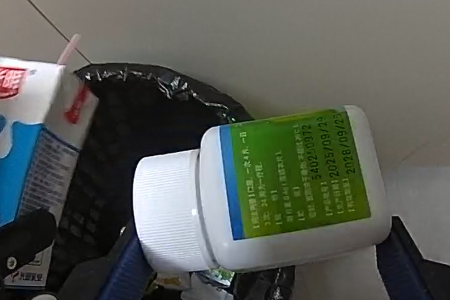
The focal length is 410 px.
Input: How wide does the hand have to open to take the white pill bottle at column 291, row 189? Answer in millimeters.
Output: 38 mm.
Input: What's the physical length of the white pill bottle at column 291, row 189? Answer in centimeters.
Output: 6.6 cm.
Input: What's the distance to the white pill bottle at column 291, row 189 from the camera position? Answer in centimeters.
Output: 10.1 cm.
